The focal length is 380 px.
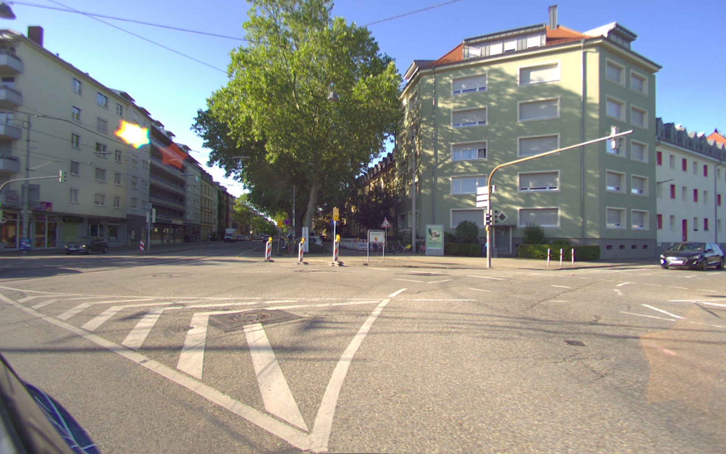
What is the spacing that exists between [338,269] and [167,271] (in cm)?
491

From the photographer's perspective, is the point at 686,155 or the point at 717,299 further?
the point at 686,155

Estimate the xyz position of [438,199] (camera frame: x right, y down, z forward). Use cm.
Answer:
(737, -226, 3413)

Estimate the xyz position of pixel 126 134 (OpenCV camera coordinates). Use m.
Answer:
(-28.33, -10.91, 46.26)

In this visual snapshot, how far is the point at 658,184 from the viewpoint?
1337 inches

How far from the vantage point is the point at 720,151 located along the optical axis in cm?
4537

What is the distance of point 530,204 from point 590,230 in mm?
4652

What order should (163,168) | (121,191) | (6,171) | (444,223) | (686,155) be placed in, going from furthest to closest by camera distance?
(163,168) > (121,191) > (686,155) > (6,171) > (444,223)

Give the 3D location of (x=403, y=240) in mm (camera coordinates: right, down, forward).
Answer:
(3927, 1190, 31943)

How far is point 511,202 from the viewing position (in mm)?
31650

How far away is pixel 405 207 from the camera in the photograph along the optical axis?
1595 inches

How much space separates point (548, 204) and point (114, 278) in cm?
3059

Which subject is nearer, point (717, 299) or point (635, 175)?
point (717, 299)

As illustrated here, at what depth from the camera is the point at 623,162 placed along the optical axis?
3070cm

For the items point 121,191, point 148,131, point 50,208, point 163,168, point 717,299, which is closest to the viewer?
point 717,299

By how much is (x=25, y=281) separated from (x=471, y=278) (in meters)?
10.5

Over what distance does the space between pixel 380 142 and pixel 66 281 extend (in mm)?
23370

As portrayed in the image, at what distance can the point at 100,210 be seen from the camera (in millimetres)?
42117

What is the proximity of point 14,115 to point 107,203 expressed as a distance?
45.6 ft

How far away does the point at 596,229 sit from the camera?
29.1m

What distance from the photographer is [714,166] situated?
41.4m

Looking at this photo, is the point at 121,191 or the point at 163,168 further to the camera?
the point at 163,168

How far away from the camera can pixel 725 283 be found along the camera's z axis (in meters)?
11.2
